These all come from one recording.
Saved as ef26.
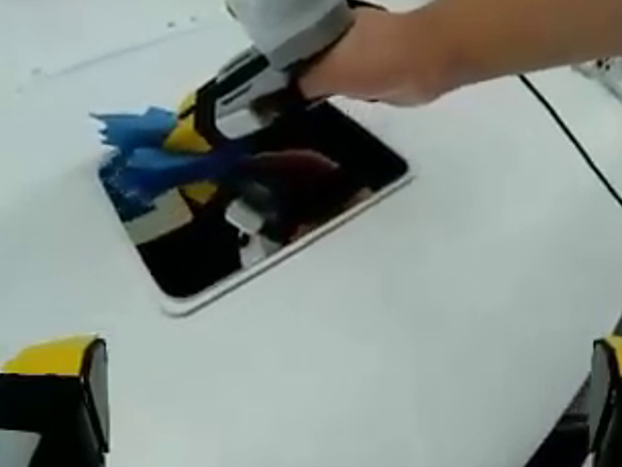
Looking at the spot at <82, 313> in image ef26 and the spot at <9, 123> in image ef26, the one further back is the spot at <9, 123> in image ef26.
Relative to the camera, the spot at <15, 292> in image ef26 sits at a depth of 26.2 centimeters.
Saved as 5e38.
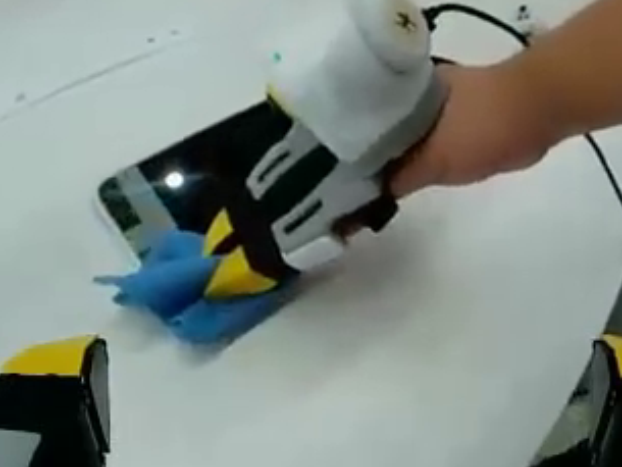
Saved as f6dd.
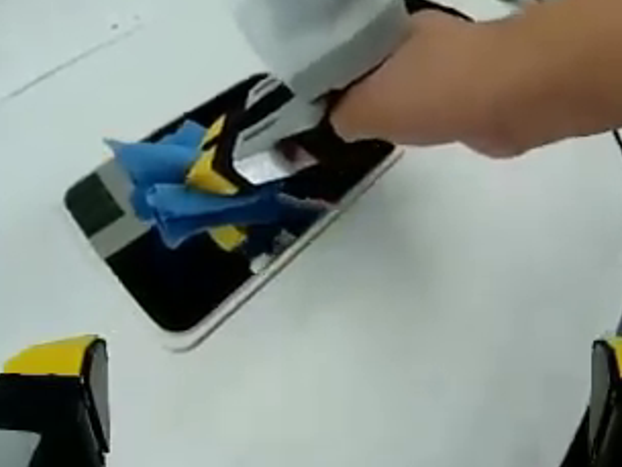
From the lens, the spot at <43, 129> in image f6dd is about 34.9 centimeters away.
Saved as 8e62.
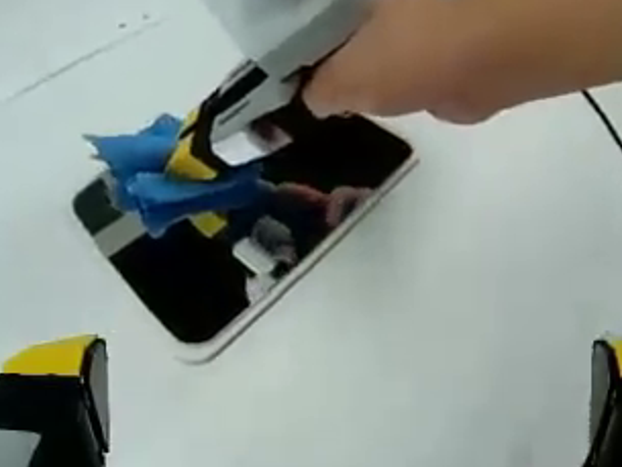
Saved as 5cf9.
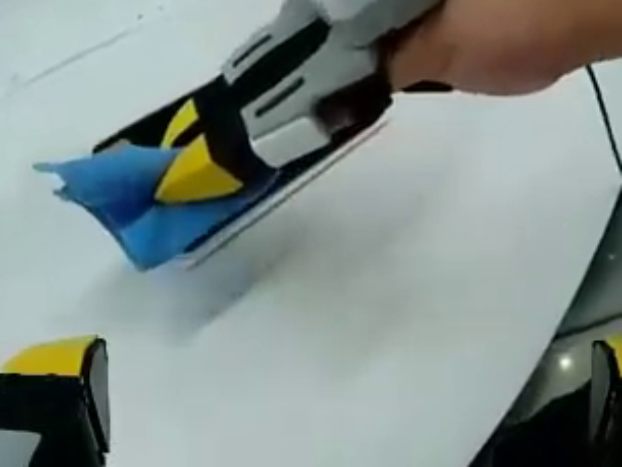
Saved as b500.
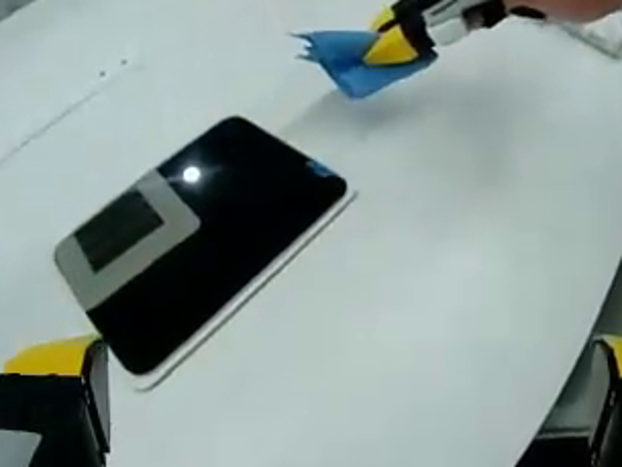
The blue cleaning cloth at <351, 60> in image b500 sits 35.4 centimeters from the camera.
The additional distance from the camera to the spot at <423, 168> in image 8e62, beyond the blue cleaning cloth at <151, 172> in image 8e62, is 4.3 centimeters.
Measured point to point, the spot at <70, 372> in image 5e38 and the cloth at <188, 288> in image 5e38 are 17.0 centimeters apart.
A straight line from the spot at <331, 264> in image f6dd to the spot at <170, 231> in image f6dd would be 10.8 centimeters long.
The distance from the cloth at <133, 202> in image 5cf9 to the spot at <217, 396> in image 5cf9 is 11.9 centimeters.
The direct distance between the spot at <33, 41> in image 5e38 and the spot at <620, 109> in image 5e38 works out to 73.8 centimeters.
